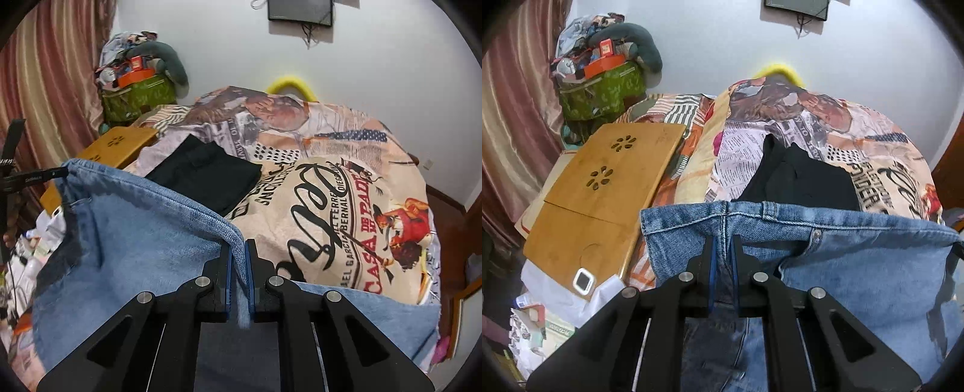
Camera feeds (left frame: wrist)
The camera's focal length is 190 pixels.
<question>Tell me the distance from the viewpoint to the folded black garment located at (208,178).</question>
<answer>0.414 meters, roughly.</answer>
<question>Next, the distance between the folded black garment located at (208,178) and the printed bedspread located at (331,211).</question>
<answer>Somewhere around 0.271 meters.</answer>
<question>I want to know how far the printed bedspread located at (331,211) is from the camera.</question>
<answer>Roughly 0.246 meters from the viewpoint.</answer>
